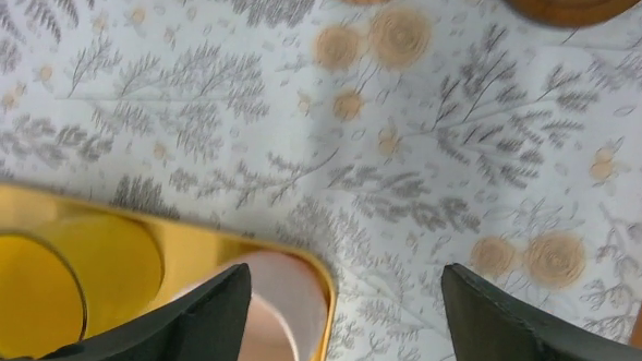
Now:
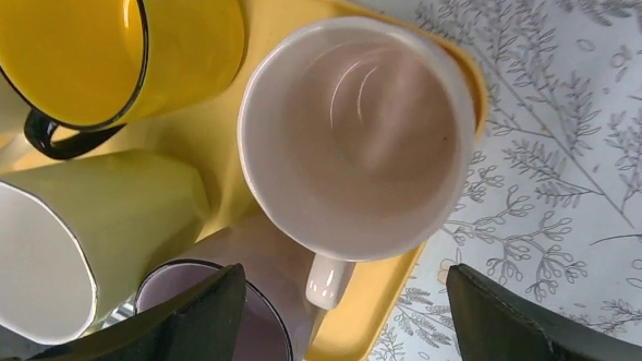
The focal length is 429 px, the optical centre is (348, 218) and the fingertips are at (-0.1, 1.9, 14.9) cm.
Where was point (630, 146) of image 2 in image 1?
[437, 293]
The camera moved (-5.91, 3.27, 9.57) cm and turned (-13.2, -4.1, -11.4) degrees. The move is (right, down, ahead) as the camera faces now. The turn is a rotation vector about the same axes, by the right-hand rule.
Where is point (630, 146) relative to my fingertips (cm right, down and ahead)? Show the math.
Same point in image 1: (437, 293)
Lens distortion: small
Corrected for the turn = (437, 293) rotated by (13.2, 4.1, 11.4) degrees = (461, 214)
Shift in x = 461 - 630 = -169 px
Pixels from centre = 461 - 348 = 113 px
Depth = (focal length * move right - pixels from centre * move ahead) / shift = (429 * (-5.91) - 113 * 9.57) / (-169) = (-2535.39 - 1081.41) / (-169) = -3616.8 / (-169) = 21.4 cm
Right of the camera ≈ 14.3 cm
Down from the camera ≈ -3.7 cm
Offset = (right, down, depth) - fingertips = (14.3, -3.7, 21.4) - (-0.1, 1.9, 14.9) = (14.4, -5.6, 6.5) cm
If I closed now, would that point be between the fingertips? no
